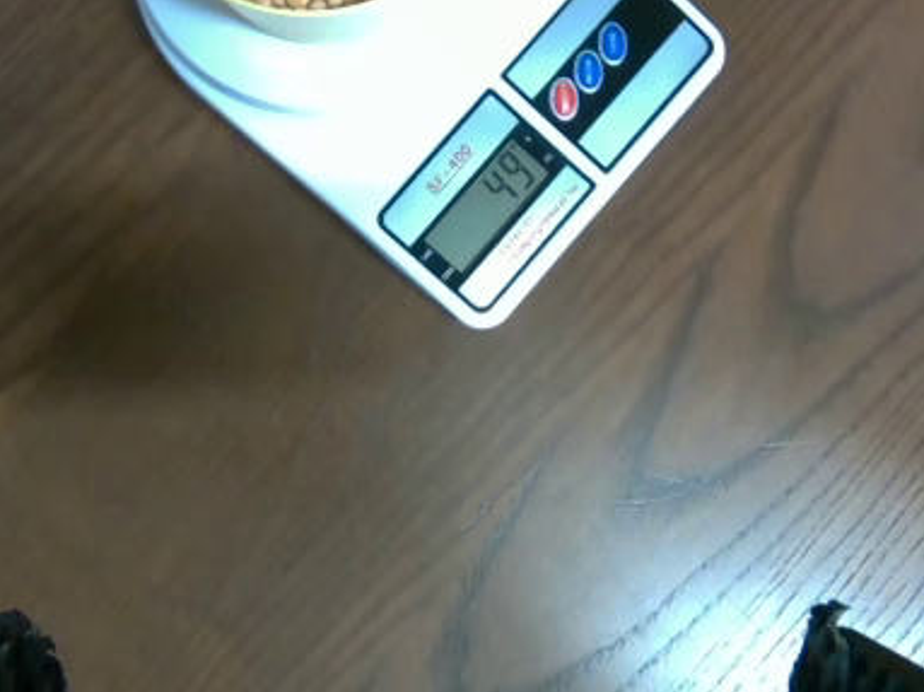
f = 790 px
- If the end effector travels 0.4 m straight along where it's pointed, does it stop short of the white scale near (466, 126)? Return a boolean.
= False
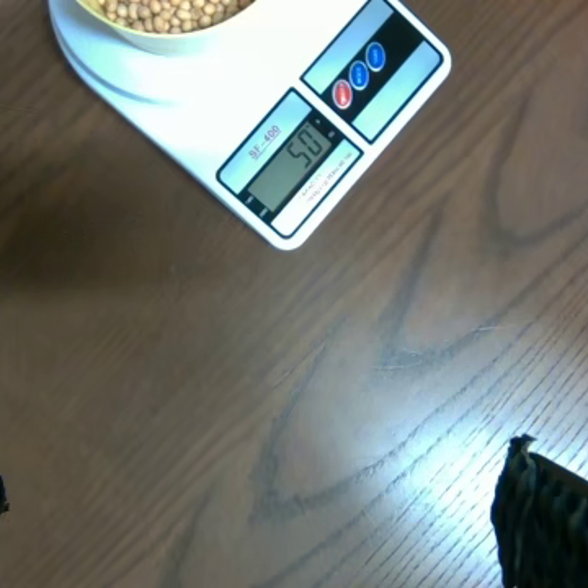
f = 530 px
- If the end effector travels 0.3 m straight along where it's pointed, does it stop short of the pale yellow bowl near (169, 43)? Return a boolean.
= False
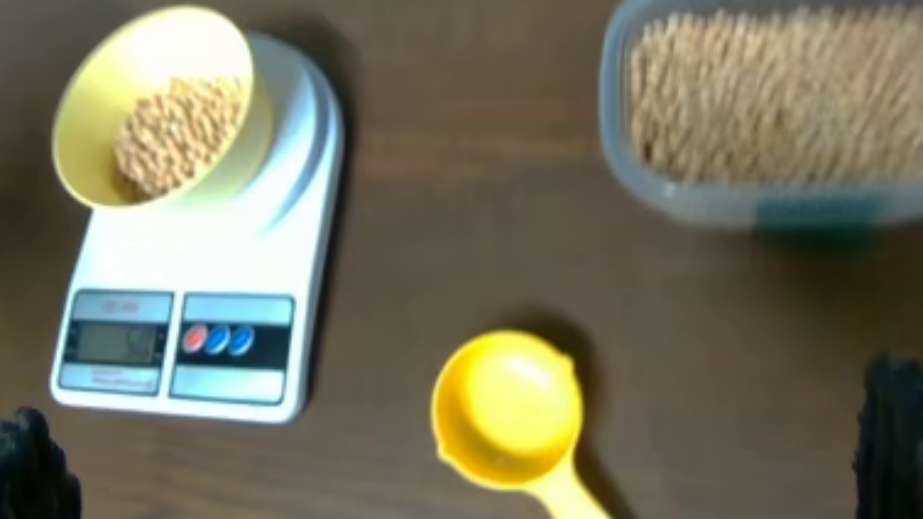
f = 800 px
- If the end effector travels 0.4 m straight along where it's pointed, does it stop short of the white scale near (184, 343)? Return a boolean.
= False
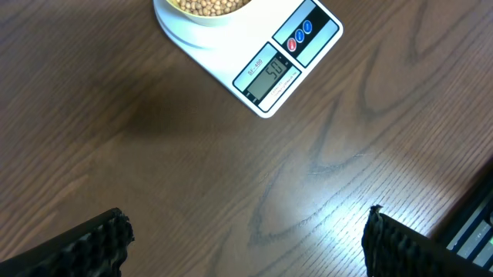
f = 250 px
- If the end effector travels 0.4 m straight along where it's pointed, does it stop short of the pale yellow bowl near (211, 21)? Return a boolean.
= False
